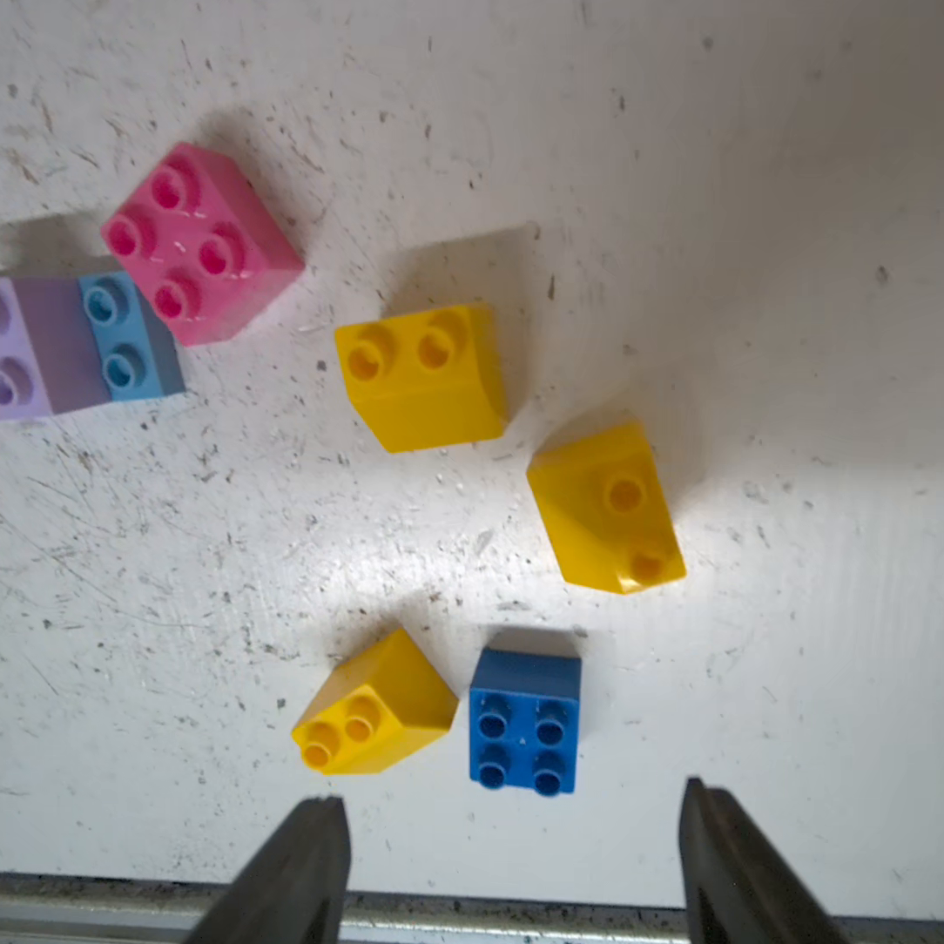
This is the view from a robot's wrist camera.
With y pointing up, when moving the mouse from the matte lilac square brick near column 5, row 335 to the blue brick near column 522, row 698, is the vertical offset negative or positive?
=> negative
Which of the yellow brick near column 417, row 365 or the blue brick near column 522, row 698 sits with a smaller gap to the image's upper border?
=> the yellow brick
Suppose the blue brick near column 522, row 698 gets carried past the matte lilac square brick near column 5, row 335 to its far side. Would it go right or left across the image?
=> left
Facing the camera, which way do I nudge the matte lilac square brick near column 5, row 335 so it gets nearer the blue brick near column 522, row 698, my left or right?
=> left
